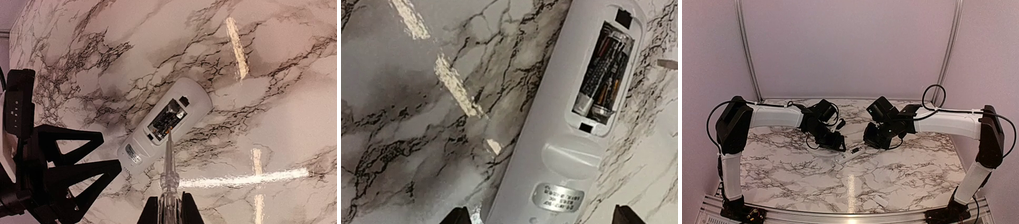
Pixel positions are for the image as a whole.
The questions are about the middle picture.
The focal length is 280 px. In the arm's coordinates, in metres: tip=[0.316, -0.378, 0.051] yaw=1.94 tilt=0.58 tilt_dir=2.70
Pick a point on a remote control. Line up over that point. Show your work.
Remote control: at (550, 152)
Going straight down, the gripper lands at: (520, 198)
Error right in the picture ≈ 0.014 m
Error up in the picture ≈ 0.019 m
Picture right, in the arm's axes = (cos(yaw), sin(yaw)) = (cos(1.94), sin(1.94)) = (-0.361, 0.933)
Picture up, in the arm's axes = (-sin(yaw), cos(yaw)) = (-0.933, -0.361)
Move = error right × picture right + error up × picture up = 0.014 × (-0.361, 0.933) + 0.019 × (-0.933, -0.361) = (-0.023, 0.006) m
New position = tip + move = (0.316, -0.378) + (-0.023, 0.006) = (0.293, -0.372) m
Length of the move = √((-0.023)² + 0.006²) = 0.024 m
Lined up before the move (within 0.02 m)? 0.024 ≥ 0.02, so no
